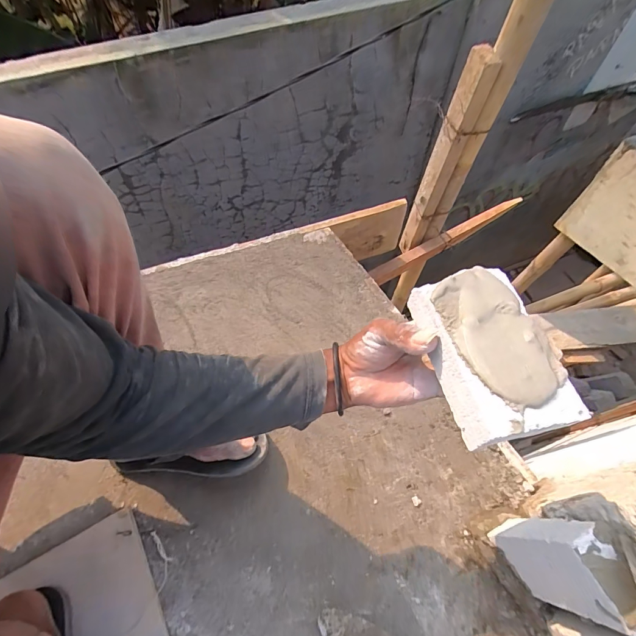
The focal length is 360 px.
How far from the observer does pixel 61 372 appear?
0.688ft

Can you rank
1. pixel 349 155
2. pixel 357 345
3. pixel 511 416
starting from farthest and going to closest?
pixel 349 155 → pixel 357 345 → pixel 511 416

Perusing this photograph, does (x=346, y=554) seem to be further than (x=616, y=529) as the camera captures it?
Yes

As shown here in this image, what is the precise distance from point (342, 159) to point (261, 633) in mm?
2299

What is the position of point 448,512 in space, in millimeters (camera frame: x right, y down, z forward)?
(191, 285, 526)

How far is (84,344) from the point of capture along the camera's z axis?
246mm

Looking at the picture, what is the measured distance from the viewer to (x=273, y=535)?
20.39 inches

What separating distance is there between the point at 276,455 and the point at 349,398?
11.36 inches

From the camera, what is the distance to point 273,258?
756 millimetres

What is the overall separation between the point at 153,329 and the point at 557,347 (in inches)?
64.19

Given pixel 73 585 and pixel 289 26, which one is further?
pixel 289 26

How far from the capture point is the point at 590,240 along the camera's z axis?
3.772ft

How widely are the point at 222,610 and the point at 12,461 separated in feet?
1.07

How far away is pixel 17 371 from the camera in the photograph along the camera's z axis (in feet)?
0.61

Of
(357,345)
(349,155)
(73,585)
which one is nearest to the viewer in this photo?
(357,345)

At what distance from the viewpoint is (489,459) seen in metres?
0.55

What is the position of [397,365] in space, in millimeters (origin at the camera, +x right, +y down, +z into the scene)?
(73, 44, 328)

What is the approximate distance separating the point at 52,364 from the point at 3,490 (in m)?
0.27

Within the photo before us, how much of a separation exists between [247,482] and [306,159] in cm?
199.0

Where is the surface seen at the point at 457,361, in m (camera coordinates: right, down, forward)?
(0.098, 0.031, 0.252)

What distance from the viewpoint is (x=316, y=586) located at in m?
0.48

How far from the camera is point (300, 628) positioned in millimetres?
463

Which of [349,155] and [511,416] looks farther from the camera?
[349,155]
